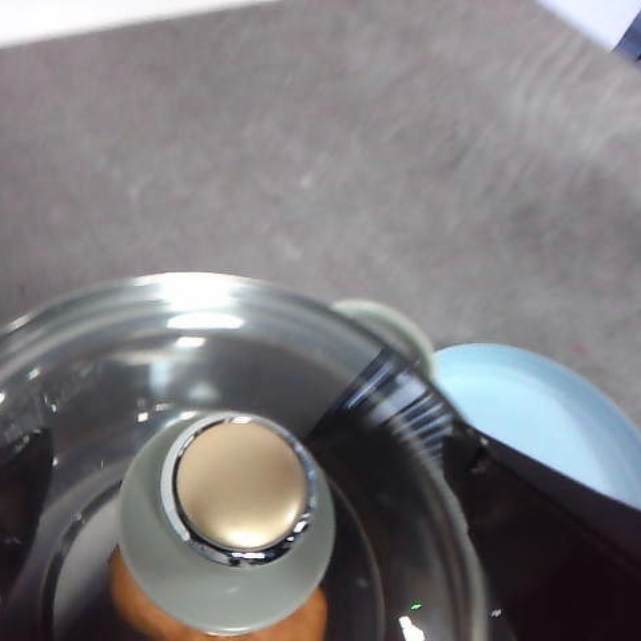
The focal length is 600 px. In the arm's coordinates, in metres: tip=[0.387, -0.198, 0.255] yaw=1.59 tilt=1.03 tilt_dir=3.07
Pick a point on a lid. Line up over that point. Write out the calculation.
Lid: at (126, 361)
Where the gripper would land: (223, 527)
Gap right in the picture ≈ -0.041 m
Gap up in the picture ≈ 0.098 m
Picture right, in the arm's axes = (cos(yaw), sin(yaw)) = (cos(1.59), sin(1.59)) = (-0.019, 1.000)
Picture up, in the arm's axes = (-sin(yaw), cos(yaw)) = (-1.000, -0.019)
Move = gap right · picture right + gap up · picture up = -0.041 · (-0.019, 1.000) + 0.098 · (-1.000, -0.019) = (-0.097, -0.043) m
Target = tip + move = (0.387, -0.198) + (-0.097, -0.043) = (0.290, -0.241) m
Length of the move = √((-0.097)² + (-0.043)²) = 0.106 m
Lined up to begin with (within 0.02 m)? 0.106 ≥ 0.02, so no
